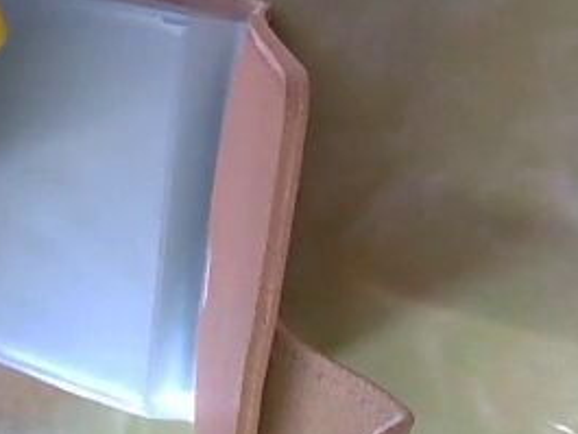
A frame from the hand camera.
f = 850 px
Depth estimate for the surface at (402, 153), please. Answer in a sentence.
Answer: The surface at (402, 153) has a depth from the camera of 15.9 centimetres.
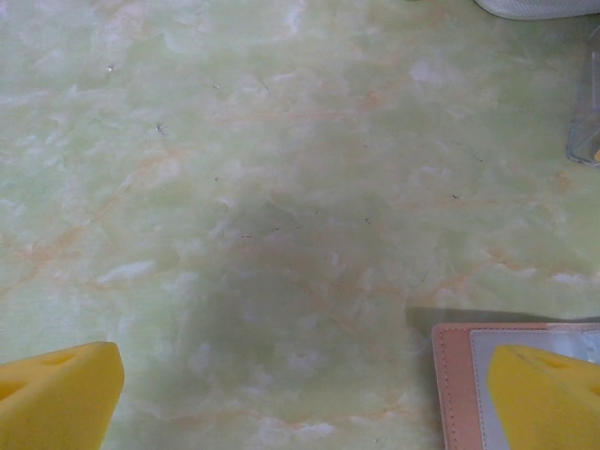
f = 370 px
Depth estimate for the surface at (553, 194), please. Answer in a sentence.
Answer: The surface at (553, 194) has a depth from the camera of 21.1 centimetres.
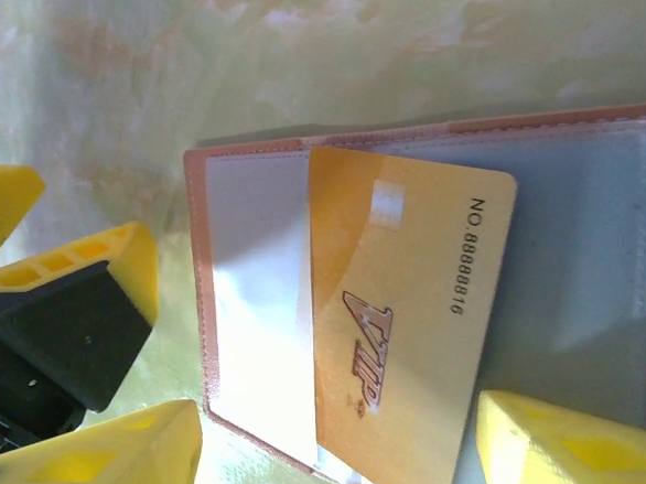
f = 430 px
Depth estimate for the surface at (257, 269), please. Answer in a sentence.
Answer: The surface at (257, 269) has a depth from the camera of 14.2 centimetres.
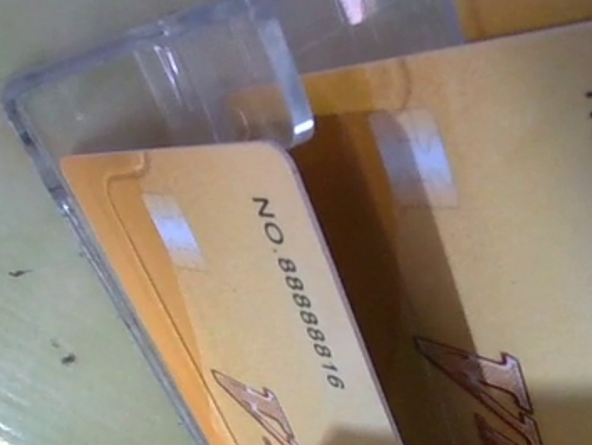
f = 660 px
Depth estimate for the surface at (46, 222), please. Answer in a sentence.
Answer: The surface at (46, 222) has a depth from the camera of 10.7 centimetres.
